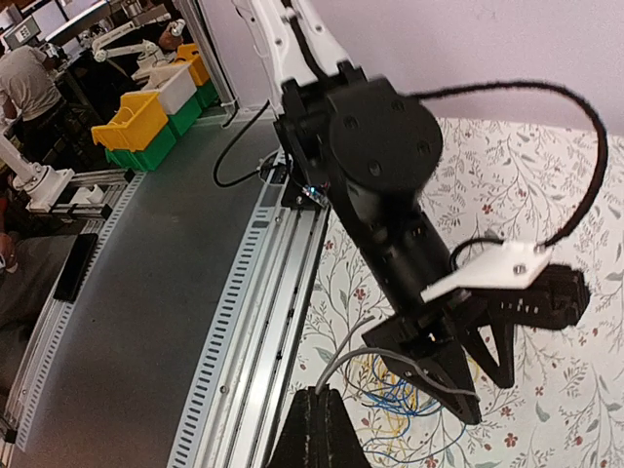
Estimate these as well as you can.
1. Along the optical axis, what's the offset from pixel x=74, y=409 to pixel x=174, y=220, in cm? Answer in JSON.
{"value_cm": 19.5}
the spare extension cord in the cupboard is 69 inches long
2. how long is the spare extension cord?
69 inches
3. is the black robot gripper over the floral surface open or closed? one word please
open
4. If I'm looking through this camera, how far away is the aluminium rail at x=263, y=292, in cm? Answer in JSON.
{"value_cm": 46.7}
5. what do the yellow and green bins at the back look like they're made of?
they look like they're made of plastic.
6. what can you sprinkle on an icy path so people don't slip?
salt or sand
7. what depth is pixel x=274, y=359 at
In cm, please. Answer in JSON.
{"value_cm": 40.6}
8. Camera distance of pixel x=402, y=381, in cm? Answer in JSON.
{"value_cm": 35.5}
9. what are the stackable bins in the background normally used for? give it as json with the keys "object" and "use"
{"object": "stackable bins", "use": "storing and sorting small parts"}
